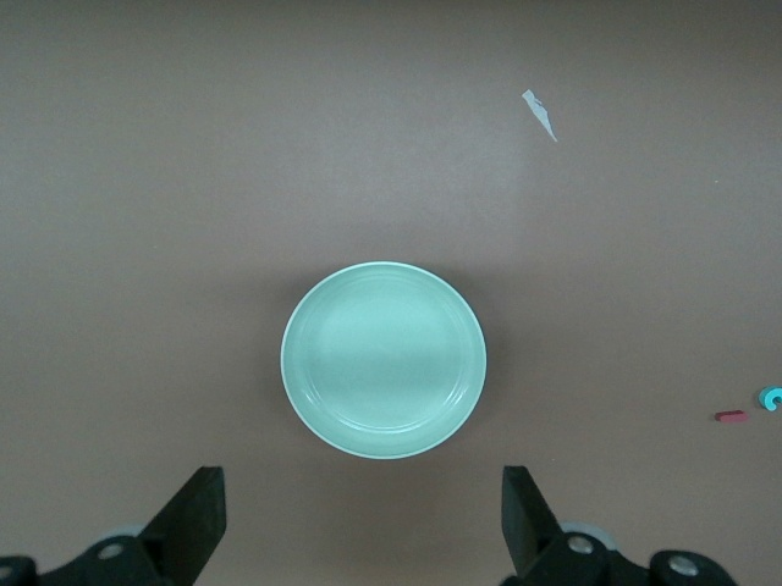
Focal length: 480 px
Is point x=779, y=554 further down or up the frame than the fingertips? Down.
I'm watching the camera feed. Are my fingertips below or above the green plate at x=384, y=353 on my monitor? Below.
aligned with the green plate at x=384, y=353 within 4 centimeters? Yes.
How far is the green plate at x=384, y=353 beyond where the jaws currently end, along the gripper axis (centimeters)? 31.2 centimeters.
